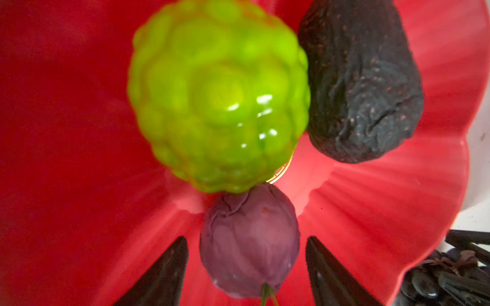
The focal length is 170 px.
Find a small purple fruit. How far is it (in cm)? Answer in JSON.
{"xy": [249, 243], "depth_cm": 8.2}
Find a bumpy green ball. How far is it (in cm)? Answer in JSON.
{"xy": [218, 89], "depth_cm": 4.5}
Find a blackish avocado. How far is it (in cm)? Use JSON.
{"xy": [366, 109], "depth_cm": 7.8}
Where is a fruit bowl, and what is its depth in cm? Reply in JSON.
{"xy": [97, 208], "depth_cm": 8.8}
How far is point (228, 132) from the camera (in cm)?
5.0
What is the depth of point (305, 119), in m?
0.066
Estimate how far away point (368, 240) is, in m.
0.131
